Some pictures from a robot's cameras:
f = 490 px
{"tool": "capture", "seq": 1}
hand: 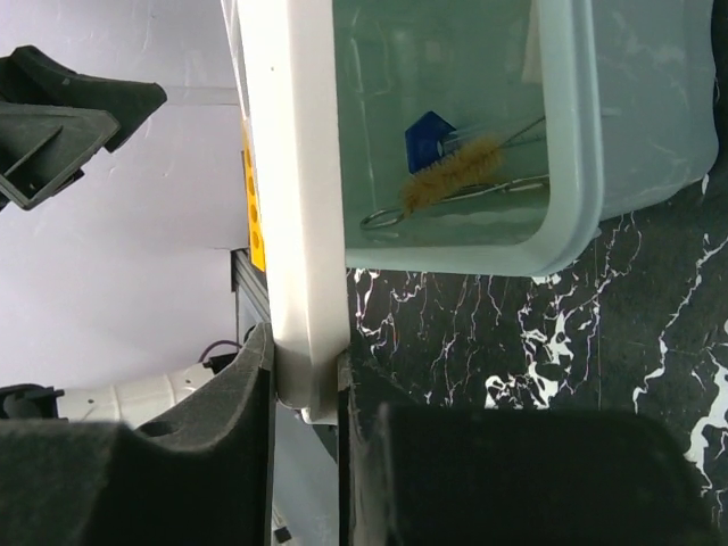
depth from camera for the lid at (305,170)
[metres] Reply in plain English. Approximately 0.108 m.
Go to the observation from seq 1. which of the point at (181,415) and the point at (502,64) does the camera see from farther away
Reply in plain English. The point at (502,64) is deeper.
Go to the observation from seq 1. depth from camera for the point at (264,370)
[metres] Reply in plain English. It's 0.104 m away.
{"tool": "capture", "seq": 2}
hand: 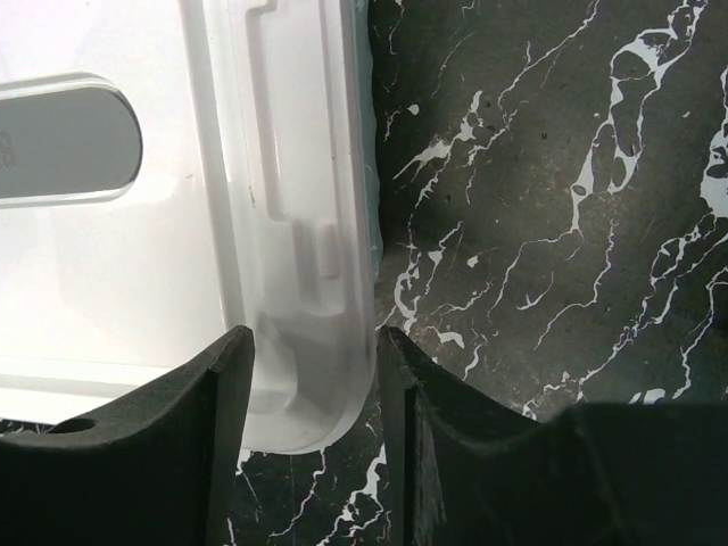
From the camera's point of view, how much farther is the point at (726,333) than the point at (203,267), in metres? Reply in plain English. 0.105 m.
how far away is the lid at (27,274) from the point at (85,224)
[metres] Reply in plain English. ~0.038 m
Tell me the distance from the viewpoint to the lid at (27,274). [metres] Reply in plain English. Approximately 0.179 m.
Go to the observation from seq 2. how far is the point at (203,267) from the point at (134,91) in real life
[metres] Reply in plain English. Approximately 0.058 m.
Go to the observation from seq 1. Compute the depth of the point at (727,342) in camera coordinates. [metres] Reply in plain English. It's 0.262 m away.
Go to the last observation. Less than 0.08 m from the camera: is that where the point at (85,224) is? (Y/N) N
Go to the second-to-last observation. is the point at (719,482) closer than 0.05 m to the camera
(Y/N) Y
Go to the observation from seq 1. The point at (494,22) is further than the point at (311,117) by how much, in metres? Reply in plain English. Something like 0.238 m.
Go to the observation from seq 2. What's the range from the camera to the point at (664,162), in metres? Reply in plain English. The camera is 0.250 m from the point at (664,162).
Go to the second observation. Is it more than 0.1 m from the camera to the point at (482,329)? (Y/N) Y
